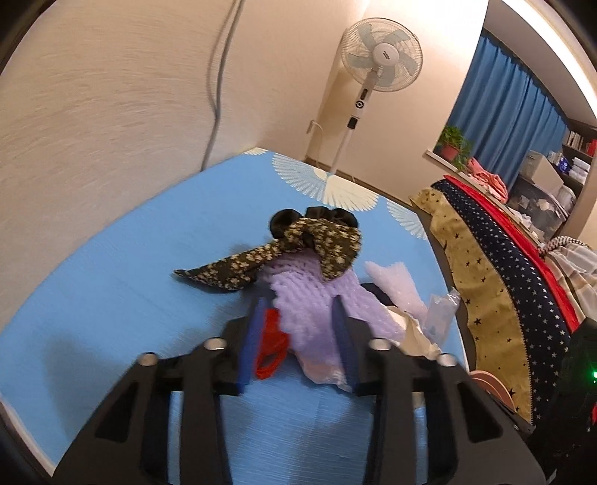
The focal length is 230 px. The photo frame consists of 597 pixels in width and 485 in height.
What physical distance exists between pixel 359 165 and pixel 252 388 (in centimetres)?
152.8

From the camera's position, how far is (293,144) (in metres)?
0.992

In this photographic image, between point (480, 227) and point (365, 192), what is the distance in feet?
1.373

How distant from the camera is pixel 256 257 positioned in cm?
18.9

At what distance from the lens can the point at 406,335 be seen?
0.576ft

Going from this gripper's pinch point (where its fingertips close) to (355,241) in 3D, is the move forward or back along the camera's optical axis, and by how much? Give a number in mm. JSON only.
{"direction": "forward", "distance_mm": 37}

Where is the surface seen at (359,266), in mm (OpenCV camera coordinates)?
(83, 31, 309)

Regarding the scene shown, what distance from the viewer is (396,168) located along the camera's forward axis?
141.6cm

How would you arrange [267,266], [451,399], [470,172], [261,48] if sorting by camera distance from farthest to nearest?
[470,172]
[261,48]
[267,266]
[451,399]

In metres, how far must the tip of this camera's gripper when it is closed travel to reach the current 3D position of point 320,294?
0.030

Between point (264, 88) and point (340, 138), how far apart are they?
1094 mm

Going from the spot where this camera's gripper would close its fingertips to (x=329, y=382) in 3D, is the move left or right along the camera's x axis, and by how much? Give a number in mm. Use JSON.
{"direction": "right", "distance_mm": 23}

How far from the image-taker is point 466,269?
56.3 centimetres

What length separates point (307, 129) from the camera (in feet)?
3.686

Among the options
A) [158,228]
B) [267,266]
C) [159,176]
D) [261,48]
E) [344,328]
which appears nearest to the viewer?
[344,328]

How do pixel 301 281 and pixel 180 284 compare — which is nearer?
pixel 301 281

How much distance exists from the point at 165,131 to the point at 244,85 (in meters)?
0.194

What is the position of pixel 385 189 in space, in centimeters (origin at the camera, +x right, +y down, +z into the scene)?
(61.4, -38.6, 151.7)

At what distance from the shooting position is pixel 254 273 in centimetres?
19.9

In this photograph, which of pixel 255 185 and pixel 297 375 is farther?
pixel 255 185

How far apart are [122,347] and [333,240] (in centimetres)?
18.6

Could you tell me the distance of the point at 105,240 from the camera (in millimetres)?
181

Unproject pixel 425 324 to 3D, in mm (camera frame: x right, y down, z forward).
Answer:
(126, 80, 195)

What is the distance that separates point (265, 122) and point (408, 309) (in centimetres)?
53.6

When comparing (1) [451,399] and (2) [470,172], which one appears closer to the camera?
(1) [451,399]

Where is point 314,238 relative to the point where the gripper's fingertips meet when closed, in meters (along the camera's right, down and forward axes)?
(0.012, -0.039, 0.050)

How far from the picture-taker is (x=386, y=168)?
1.431 m
